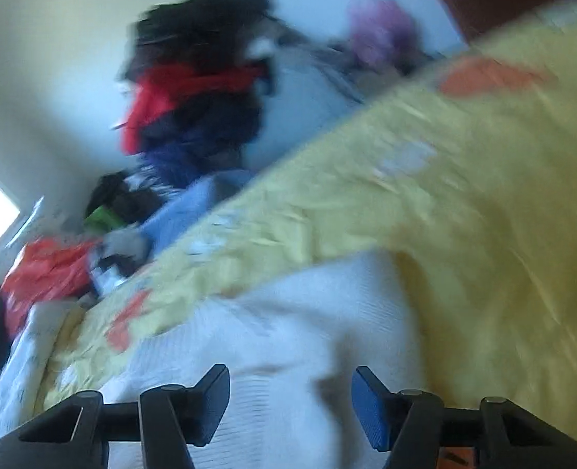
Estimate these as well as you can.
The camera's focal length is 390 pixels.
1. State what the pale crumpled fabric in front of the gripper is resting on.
A yellowish patterned cloth
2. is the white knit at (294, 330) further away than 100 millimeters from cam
yes
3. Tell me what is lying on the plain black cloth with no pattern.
The cloth is not plain black but yellowish with a pattern, and a pale piece of fabric is lying on it.
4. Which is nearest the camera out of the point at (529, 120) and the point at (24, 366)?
the point at (529, 120)
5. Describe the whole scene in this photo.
A pale, crumpled piece of fabric lies on a yellowish patterned cloth, with dark gripper fingers visible along the bottom edge. Behind it, a blurry heap of dark, red and blue clothes-like items sits near a pale bluish surface. The view is tilted and slightly out of focus.
